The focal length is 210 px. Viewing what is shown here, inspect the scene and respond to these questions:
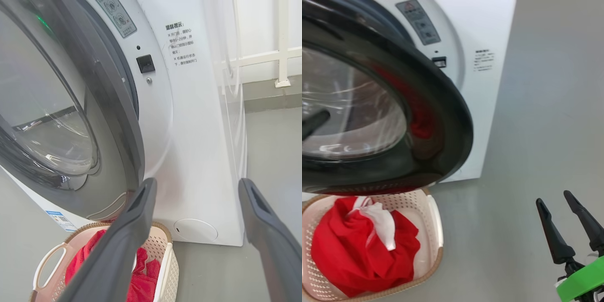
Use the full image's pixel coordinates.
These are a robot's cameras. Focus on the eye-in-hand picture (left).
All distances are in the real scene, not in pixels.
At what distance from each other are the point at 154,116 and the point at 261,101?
2.596 ft

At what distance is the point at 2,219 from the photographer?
0.926m

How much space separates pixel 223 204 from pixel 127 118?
0.259 meters

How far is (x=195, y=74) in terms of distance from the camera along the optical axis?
250 millimetres

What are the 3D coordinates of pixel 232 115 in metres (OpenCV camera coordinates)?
(0.146, -0.063, 0.345)

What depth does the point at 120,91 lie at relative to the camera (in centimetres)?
19.8

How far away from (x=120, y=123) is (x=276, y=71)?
1054mm

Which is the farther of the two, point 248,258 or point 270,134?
point 270,134

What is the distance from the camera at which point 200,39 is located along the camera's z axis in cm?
22.6

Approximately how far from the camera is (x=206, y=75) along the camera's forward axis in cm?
24.6

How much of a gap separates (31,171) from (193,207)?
1.131 feet

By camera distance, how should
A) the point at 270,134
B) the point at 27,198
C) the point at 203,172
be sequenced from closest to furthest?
the point at 203,172
the point at 270,134
the point at 27,198

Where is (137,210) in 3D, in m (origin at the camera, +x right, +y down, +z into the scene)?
(-0.005, 0.023, 0.082)

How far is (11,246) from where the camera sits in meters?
0.771

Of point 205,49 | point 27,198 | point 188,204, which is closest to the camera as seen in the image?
point 205,49

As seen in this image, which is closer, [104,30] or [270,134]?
[104,30]

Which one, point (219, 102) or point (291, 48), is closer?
point (219, 102)

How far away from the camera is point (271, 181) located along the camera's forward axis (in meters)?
0.580

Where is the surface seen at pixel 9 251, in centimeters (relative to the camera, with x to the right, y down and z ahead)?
(-46.7, 33.6, 75.5)

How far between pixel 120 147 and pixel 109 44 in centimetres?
15.6

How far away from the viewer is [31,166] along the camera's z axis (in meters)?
0.474

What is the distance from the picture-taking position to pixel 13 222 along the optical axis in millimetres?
883

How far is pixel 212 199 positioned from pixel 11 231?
32.04 inches
